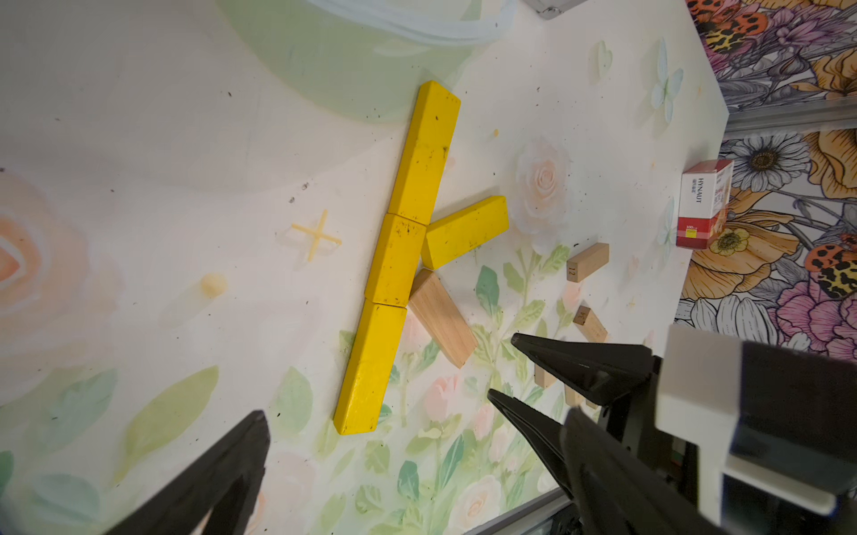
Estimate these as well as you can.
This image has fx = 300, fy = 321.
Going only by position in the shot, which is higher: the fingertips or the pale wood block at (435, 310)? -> The pale wood block at (435, 310) is higher in the shot.
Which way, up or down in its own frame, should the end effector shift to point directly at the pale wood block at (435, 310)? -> In the tool frame, the vertical direction toward the pale wood block at (435, 310) is down.
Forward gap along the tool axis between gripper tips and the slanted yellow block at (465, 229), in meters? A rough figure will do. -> Ignoring sideways offset, the slanted yellow block at (465, 229) is ahead of the fingertips along the gripper's axis by 0.17 m.
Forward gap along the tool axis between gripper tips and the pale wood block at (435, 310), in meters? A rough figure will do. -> Ignoring sideways offset, the pale wood block at (435, 310) is ahead of the fingertips along the gripper's axis by 0.14 m.
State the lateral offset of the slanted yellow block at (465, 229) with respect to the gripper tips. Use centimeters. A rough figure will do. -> For the fingers to line up with the slanted yellow block at (465, 229), the hand should shift 4 cm right.
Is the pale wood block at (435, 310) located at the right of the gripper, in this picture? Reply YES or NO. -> YES
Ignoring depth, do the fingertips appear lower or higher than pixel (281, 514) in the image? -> In the image, the fingertips appear higher than pixel (281, 514).
